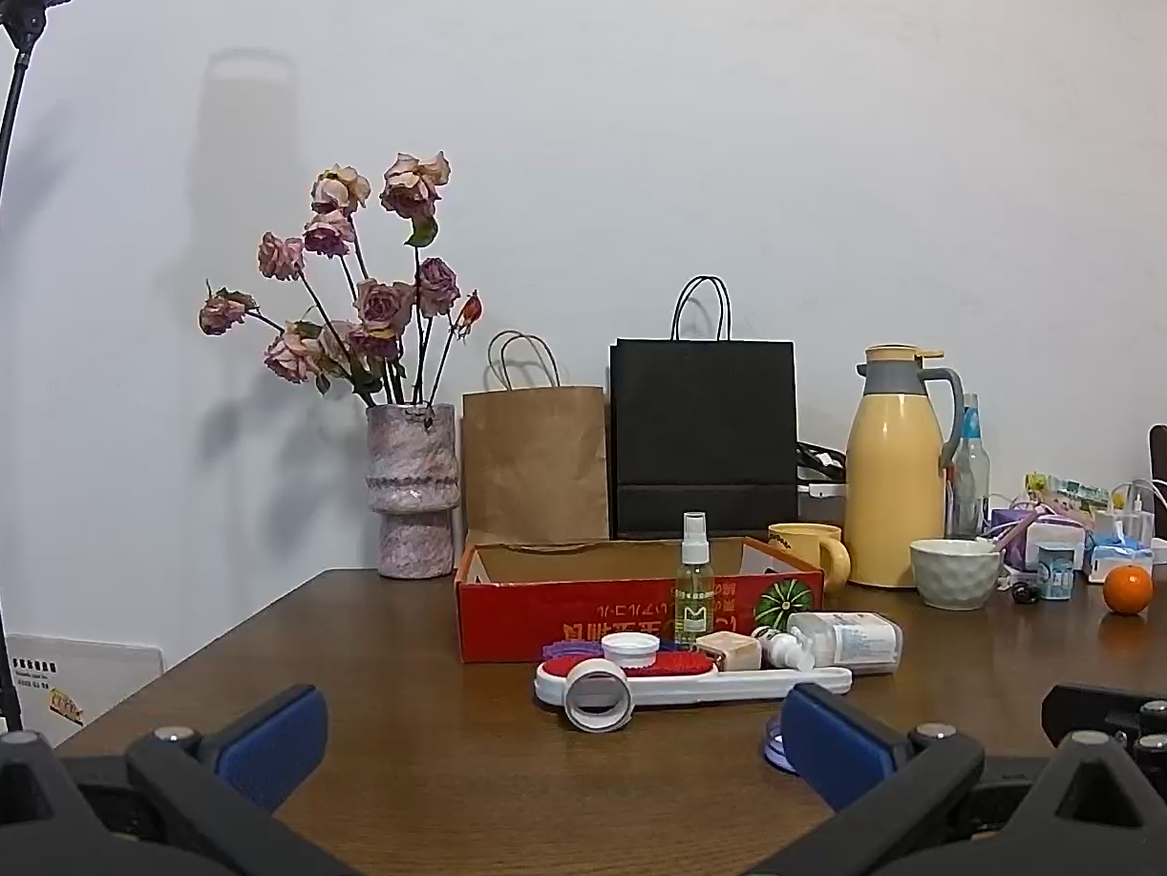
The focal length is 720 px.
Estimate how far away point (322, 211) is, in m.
0.812
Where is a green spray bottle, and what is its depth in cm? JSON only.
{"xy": [695, 589], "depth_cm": 57.3}
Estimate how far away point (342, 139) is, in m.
1.016
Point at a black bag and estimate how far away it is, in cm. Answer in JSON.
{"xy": [702, 437], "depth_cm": 95.4}
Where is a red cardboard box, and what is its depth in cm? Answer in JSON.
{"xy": [562, 623], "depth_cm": 60.4}
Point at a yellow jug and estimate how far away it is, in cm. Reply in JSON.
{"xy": [896, 475], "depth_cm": 82.7}
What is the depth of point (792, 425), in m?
0.947
